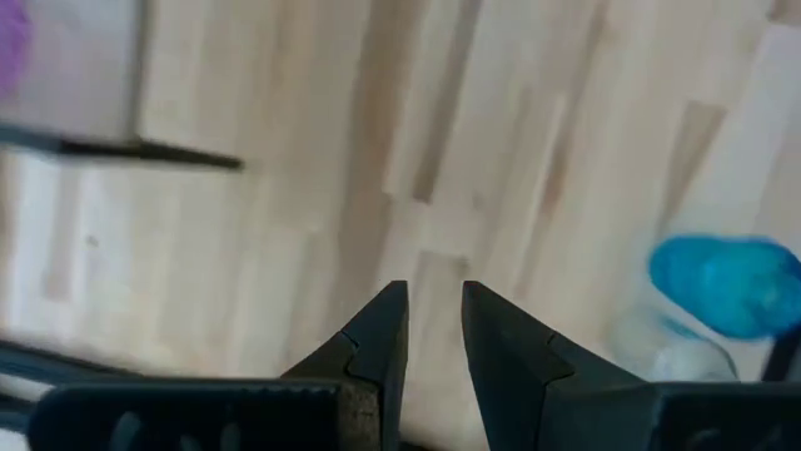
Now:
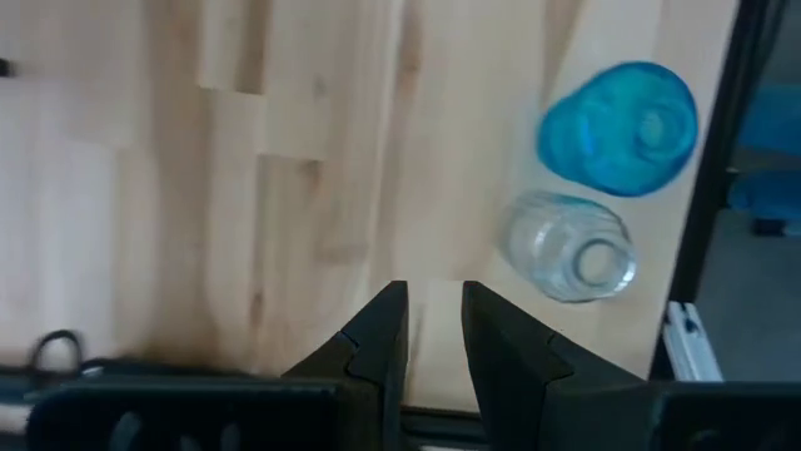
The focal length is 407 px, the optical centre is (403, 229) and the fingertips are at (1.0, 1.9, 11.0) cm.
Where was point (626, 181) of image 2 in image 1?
[736, 327]
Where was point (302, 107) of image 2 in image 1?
[461, 215]
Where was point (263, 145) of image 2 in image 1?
[425, 243]
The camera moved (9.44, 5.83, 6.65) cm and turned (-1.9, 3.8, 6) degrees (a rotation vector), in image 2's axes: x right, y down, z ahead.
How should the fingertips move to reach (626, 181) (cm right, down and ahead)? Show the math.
Same point in image 1: (736, 327)
Lens distortion: small
Corrected for the turn = (736, 327) rotated by (1.9, -3.8, -6) degrees = (699, 276)
Shift in y = 276 - 181 = 95 px
Pixels from centre = 276 - 229 = 47 px
Depth = (focal length * move down - pixels from centre * move ahead) / shift = (407 * 5.83 - 47 * 6.65) / 95 = (2372.81 - 312.55) / 95 = 2060.26 / 95 = 21.7 cm
Right of the camera = (x - centre x) * depth / focal length = (626 - 403) * 21.7 / 407 = 11.9 cm
Down from the camera = (y - centre y) * depth / focal length = (181 - 229) * 21.7 / 407 = -2.6 cm
Offset = (right, down, depth) - fingertips = (11.9, -2.6, 21.7) - (1.0, 1.9, 11.0) = (10.9, -4.5, 10.7) cm
If I closed now, would that point be between the fingertips? no
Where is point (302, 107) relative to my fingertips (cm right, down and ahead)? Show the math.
Same point in image 1: (461, 215)
Lens distortion: small
Corrected for the turn = (461, 215) rotated by (1.9, -3.8, -6) degrees = (431, 197)
Shift in x = 431 - 302 = 129 px
Pixels from centre = 431 - 403 = 28 px
Depth = (focal length * move right - pixels from centre * move ahead) / shift = (407 * 9.44 - 28 * 6.65) / 129 = (3842.08 - 186.2) / 129 = 3655.88 / 129 = 28.3 cm
Right of the camera = (x - centre x) * depth / focal length = (302 - 403) * 28.3 / 407 = -7.0 cm
Down from the camera = (y - centre y) * depth / focal length = (107 - 229) * 28.3 / 407 = -8.5 cm
Offset = (right, down, depth) - fingertips = (-7.0, -8.5, 28.3) - (1.0, 1.9, 11.0) = (-8.0, -10.4, 17.3) cm
If I closed now, would that point be between the fingertips? no
